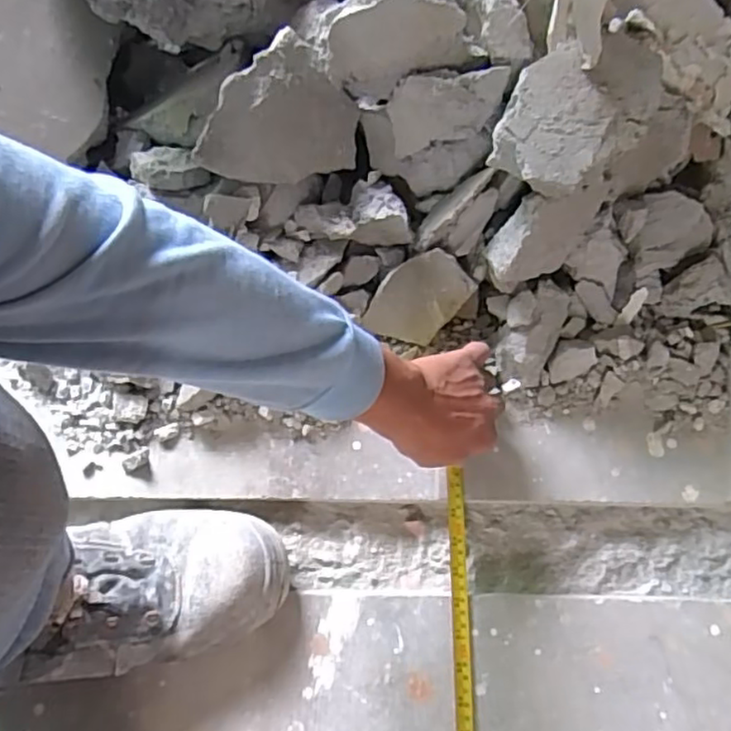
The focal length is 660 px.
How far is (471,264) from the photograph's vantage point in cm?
61.8

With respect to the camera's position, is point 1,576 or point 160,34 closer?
point 1,576

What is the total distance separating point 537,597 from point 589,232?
12.94 inches

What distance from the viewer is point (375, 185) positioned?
2.051 feet

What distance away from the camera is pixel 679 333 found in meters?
0.619

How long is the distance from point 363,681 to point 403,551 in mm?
113

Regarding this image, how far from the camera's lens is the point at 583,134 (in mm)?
525

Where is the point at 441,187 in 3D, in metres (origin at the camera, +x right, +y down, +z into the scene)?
(0.074, -0.171, 0.624)

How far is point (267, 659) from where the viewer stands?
22.35 inches

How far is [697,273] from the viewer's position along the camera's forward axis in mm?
589

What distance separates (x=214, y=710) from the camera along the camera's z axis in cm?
55.6

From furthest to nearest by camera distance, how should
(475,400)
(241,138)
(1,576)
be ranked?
(241,138), (475,400), (1,576)

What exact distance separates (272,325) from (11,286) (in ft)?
0.488

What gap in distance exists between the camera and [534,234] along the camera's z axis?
559 millimetres

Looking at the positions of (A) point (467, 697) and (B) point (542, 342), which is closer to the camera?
(A) point (467, 697)

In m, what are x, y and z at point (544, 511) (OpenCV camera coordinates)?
(0.167, 0.135, 0.612)

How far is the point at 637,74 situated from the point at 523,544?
42.4 cm

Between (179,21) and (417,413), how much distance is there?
0.437 m

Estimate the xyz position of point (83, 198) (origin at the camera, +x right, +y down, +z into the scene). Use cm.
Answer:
(-12.0, -7.2, 28.3)

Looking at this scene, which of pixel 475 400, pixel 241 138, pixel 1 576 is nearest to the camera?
pixel 1 576

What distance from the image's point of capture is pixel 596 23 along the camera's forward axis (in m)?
0.538

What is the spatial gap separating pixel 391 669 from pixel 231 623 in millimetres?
138

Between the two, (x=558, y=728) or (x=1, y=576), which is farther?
(x=558, y=728)
